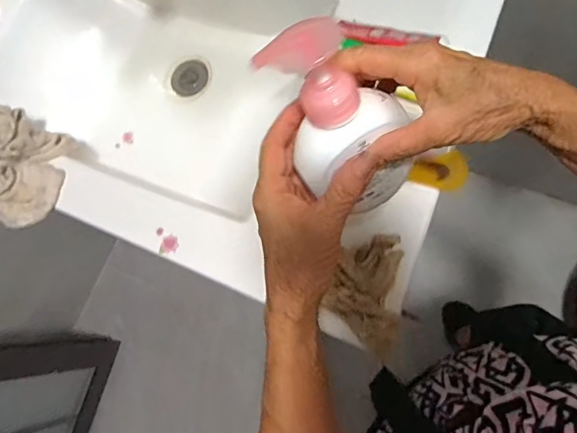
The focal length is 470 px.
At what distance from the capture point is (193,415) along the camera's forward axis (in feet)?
4.614

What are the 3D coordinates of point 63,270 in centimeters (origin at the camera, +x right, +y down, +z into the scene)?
(-59.9, 13.7, 127.7)

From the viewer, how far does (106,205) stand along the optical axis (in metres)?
0.550

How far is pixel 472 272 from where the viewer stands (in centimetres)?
116.4

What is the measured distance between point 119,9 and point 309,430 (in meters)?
0.658

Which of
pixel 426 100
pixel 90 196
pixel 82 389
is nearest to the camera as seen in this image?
pixel 426 100

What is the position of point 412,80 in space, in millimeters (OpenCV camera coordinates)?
(76, -84, 284)

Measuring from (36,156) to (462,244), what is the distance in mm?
942

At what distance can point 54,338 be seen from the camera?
4.136 ft

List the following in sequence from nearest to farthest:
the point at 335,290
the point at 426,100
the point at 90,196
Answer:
the point at 426,100 < the point at 335,290 < the point at 90,196

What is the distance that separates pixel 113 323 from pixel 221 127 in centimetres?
89.2

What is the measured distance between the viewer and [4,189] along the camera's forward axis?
56.2 cm

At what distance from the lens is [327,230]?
0.988 ft

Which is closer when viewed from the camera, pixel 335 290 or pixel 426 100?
pixel 426 100

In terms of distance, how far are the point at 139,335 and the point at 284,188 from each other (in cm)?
119.9

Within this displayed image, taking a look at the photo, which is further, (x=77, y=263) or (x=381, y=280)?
(x=77, y=263)

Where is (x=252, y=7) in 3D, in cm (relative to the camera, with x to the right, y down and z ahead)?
(-4.9, -28.4, 61.2)

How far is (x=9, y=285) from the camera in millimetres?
1176

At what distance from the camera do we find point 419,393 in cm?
46.0

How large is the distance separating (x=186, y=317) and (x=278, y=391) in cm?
117.6

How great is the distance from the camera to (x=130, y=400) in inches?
53.18

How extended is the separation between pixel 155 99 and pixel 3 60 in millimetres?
219

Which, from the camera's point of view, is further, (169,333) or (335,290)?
(169,333)
